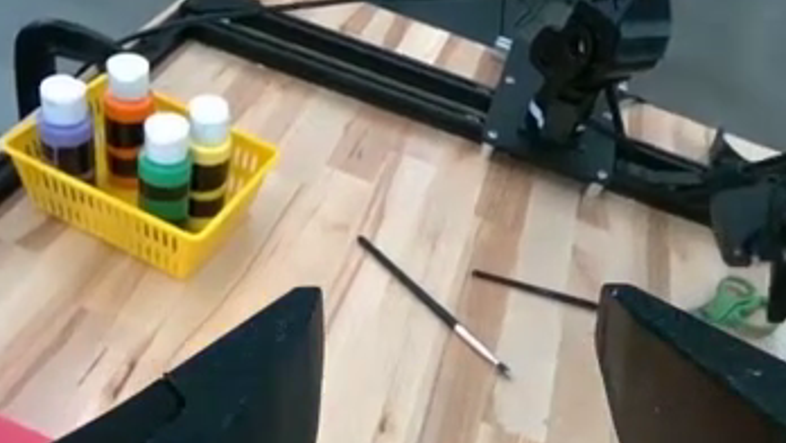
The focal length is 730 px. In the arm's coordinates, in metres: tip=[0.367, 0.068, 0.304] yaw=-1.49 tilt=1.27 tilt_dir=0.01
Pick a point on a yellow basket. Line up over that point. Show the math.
Yellow basket: at (93, 209)
Where the gripper would land: below the image
Offset right in the image: about -0.164 m
Offset up in the image: about 0.295 m
Image right, in the arm's axes = (cos(yaw), sin(yaw)) = (cos(-1.49), sin(-1.49)) = (0.081, -0.997)
Image up, in the arm's axes = (-sin(yaw), cos(yaw)) = (0.997, 0.081)
Move = offset right * image right + offset up * image up = -0.164 * (0.081, -0.997) + 0.295 * (0.997, 0.081) = (0.281, 0.187) m
New position = tip + move = (0.367, 0.068) + (0.281, 0.187) = (0.648, 0.255) m
Distance to move = sqrt(0.281^2 + 0.187^2) = 0.338 m
Already lined up (within 0.02 m)? 0.338 >= 0.02, so no
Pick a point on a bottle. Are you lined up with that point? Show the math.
Bottle: at (64, 123)
Where the gripper would land: below the image
Offset right in the image: about -0.188 m
Offset up in the image: about 0.317 m
Image right, in the arm's axes = (cos(yaw), sin(yaw)) = (cos(-1.49), sin(-1.49)) = (0.081, -0.997)
Image up, in the arm's axes = (-sin(yaw), cos(yaw)) = (0.997, 0.081)
Move = offset right * image right + offset up * image up = -0.188 * (0.081, -0.997) + 0.317 * (0.997, 0.081) = (0.301, 0.213) m
New position = tip + move = (0.367, 0.068) + (0.301, 0.213) = (0.668, 0.281) m
Distance to move = sqrt(0.301^2 + 0.213^2) = 0.369 m
Lined up (within 0.02 m)? 0.369 >= 0.02, so no
